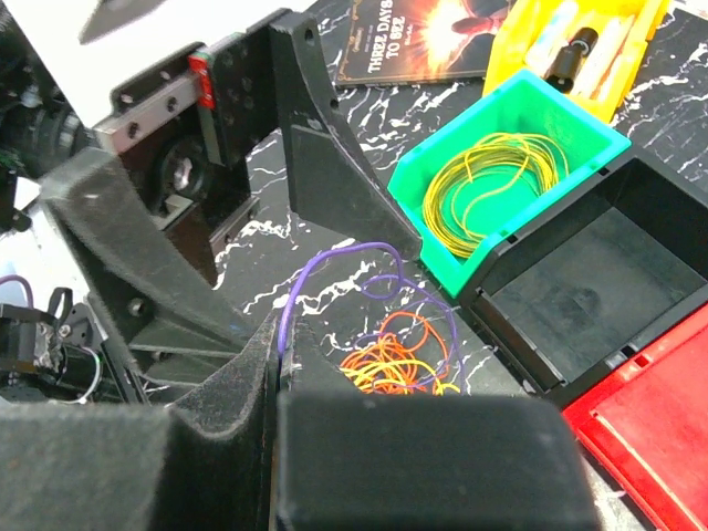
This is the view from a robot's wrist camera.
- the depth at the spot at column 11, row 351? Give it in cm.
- 40.9 cm
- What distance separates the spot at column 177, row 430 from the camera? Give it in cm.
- 3.7 cm
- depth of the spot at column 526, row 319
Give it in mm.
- 441 mm
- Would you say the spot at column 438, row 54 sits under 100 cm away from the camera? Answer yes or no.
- yes
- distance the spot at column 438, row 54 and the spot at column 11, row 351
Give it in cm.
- 55.5 cm
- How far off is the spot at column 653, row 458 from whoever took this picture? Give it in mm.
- 375 mm
